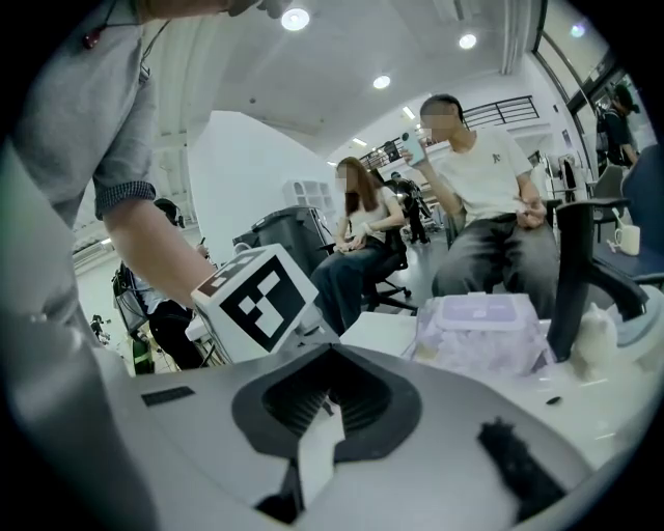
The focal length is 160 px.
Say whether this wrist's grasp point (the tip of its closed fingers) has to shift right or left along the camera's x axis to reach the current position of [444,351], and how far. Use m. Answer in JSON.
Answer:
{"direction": "right", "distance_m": 0.131}

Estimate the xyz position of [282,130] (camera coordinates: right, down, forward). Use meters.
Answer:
(-2.034, -5.322, 4.781)

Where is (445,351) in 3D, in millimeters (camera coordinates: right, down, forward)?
(125, 96, 142)

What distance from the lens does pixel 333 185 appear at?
3427 mm

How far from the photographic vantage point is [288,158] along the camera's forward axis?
2.669m

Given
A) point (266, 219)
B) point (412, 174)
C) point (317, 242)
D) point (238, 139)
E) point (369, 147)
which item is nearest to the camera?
point (266, 219)

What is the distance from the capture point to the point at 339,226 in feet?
3.862

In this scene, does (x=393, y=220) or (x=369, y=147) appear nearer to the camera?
(x=393, y=220)

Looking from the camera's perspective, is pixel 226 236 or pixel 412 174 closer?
pixel 226 236

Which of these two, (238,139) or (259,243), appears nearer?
(259,243)

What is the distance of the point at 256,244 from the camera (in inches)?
63.71

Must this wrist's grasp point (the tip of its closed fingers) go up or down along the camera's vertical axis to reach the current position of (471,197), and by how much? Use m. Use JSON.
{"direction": "up", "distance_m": 0.364}

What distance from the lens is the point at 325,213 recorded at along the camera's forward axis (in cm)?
304.7

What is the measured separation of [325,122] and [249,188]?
210.52 inches

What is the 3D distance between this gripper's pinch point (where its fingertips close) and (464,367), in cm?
16.6

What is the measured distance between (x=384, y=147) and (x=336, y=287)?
657.5cm

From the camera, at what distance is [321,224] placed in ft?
5.029

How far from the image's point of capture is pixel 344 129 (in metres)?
5.145

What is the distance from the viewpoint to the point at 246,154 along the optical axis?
2.057m

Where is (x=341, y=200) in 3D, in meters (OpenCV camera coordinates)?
(0.161, -1.536, 3.476)

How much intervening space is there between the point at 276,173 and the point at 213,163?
149.3cm

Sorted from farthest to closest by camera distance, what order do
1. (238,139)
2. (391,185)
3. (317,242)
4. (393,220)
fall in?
(238,139), (317,242), (391,185), (393,220)

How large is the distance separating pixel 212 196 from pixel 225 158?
129.0 centimetres

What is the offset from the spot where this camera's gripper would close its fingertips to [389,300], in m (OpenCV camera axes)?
(0.397, 0.188, 0.964)

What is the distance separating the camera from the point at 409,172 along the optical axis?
15.780 feet

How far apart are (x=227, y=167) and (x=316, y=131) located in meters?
5.568

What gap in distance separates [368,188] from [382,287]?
2.635 ft
